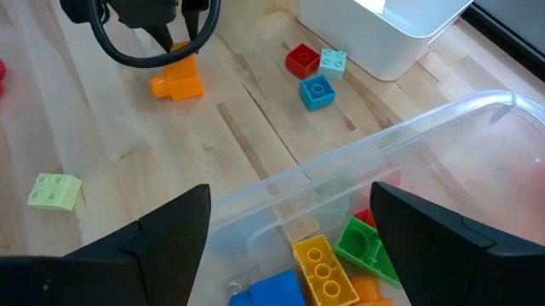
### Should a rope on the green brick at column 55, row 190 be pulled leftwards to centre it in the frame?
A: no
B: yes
A

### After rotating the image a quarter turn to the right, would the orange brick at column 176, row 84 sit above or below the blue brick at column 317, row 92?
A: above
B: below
A

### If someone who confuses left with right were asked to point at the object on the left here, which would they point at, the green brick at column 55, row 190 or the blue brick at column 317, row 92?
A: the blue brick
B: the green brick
A

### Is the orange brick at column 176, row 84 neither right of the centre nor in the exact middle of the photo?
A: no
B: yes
B

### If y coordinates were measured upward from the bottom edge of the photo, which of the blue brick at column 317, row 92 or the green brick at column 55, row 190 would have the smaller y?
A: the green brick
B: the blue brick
A

